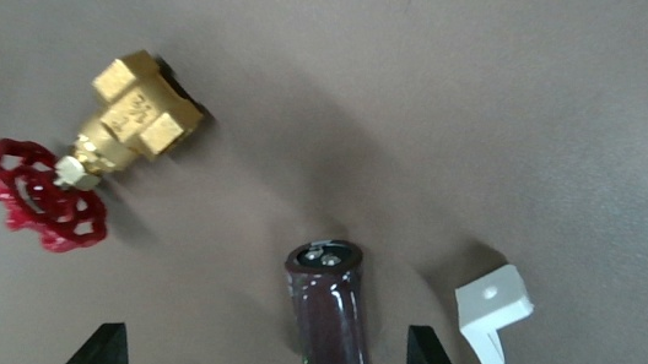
distance left right from fingers to the electrolytic capacitor at 330,327 in metres? No need to be exact.
right by 0.02 m

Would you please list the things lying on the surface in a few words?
A valve, a capacitor and a plastic piece

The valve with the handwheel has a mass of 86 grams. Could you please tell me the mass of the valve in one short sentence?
The valve has a mass of 86 grams.

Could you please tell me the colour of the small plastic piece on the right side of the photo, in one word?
White

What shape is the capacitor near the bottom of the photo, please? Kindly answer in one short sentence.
The capacitor is cylindrical.

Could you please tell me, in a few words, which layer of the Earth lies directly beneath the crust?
The mantle

Which way is the red handwheel at 53,204, left or right of the gripper jaws?
left

